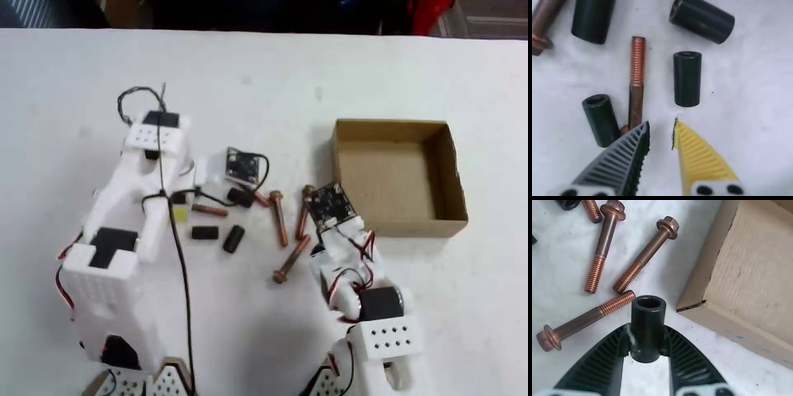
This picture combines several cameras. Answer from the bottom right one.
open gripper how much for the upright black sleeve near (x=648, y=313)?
2.2 centimetres
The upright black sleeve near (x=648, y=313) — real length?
4.4 centimetres
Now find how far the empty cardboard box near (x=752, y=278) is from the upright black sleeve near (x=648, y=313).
14.7 centimetres
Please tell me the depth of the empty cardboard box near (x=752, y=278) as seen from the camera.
21.4 centimetres
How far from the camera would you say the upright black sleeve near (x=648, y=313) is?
11.6 centimetres
